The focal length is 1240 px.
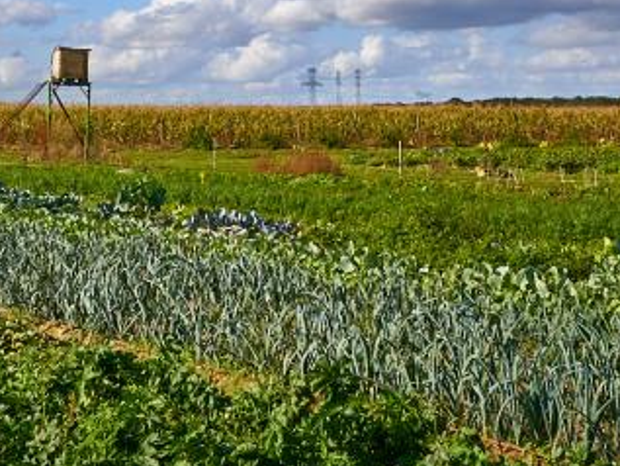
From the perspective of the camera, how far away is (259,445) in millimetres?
6110

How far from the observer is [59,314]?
428 inches

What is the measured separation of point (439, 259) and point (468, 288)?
4922 mm

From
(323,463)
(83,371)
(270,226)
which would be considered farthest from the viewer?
(270,226)

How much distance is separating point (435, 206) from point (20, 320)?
28.9 ft

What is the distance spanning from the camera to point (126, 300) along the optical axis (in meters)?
10.0

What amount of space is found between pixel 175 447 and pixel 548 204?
1358cm

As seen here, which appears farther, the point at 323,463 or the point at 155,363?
the point at 155,363

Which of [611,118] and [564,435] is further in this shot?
[611,118]

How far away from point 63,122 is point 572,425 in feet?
125

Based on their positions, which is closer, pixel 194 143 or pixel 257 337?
pixel 257 337

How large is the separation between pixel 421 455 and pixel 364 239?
9693 mm

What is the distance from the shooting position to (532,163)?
34.3 meters

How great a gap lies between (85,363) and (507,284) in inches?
170

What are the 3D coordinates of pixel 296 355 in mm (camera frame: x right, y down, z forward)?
(-94, 820, 8358)

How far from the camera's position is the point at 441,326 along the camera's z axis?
764cm

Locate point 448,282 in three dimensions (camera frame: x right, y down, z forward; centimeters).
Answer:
(100, 36, 913)

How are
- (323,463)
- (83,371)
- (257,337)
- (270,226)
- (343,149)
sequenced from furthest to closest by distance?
(343,149) → (270,226) → (257,337) → (83,371) → (323,463)

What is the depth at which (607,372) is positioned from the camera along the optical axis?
6.56m

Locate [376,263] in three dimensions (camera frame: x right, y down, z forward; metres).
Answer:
(0.59, 0.27, 11.13)

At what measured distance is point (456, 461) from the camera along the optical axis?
5.64 metres

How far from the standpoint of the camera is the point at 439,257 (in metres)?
14.0

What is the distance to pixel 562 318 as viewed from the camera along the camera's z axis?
24.2ft
